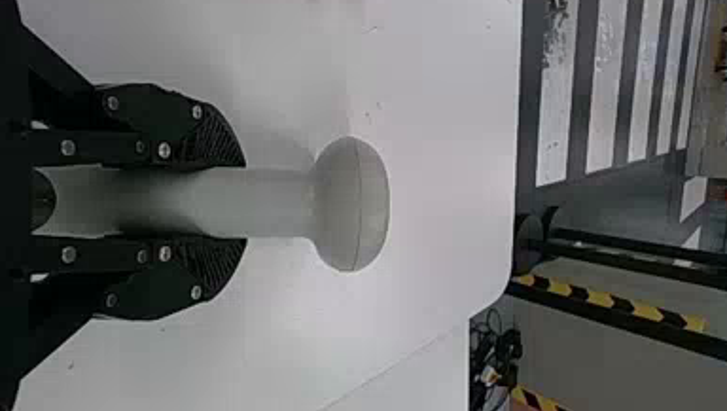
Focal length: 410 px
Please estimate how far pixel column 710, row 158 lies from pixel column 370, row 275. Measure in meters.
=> 6.403 meters
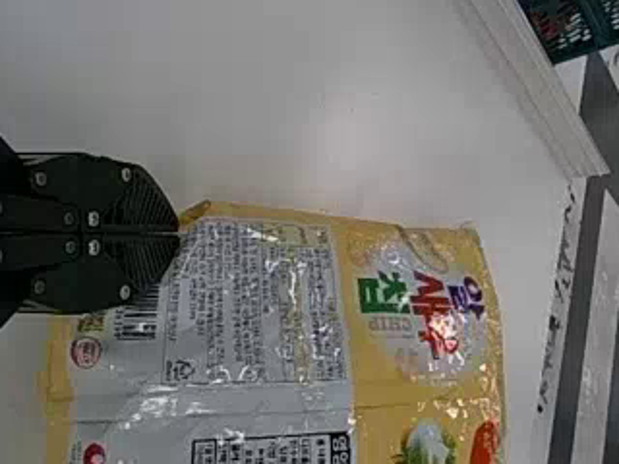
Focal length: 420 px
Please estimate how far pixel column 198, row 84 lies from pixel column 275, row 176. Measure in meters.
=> 0.069 meters
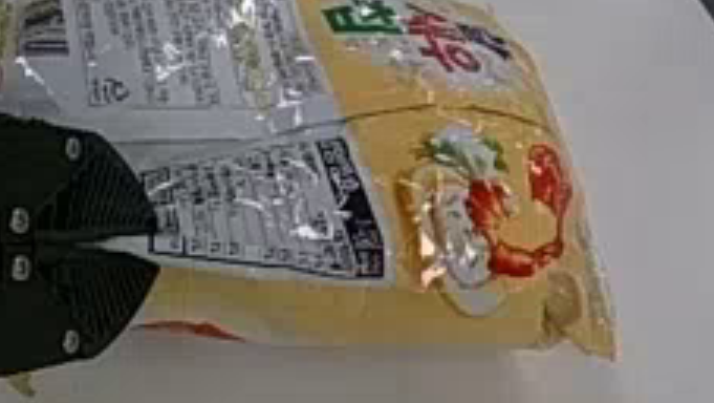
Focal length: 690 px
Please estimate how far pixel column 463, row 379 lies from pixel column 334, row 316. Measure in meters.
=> 0.083 meters
